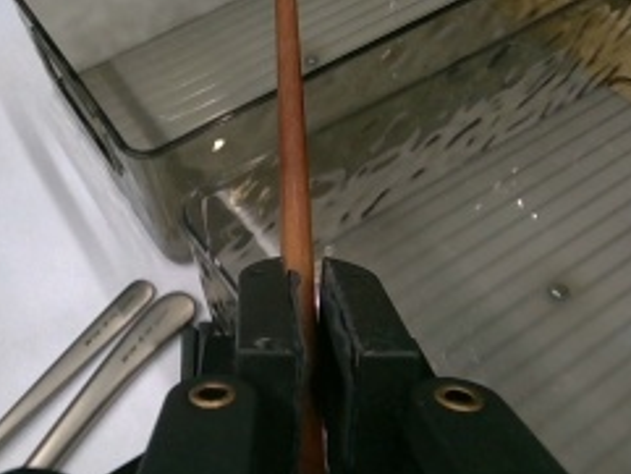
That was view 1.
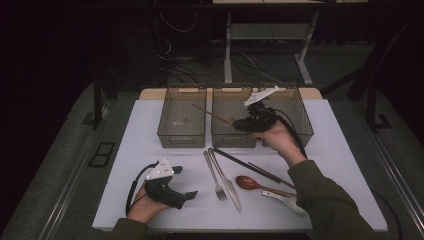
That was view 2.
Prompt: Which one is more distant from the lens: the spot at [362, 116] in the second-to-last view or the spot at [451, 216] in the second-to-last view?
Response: the spot at [451, 216] in the second-to-last view

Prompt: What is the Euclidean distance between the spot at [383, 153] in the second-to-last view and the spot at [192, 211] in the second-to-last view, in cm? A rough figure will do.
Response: about 9 centimetres

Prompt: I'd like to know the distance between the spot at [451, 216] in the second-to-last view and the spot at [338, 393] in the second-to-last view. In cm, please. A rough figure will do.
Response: about 20 centimetres

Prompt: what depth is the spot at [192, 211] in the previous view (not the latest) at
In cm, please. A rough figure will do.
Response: about 18 centimetres

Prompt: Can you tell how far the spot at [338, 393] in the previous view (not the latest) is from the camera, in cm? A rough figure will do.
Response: about 8 centimetres

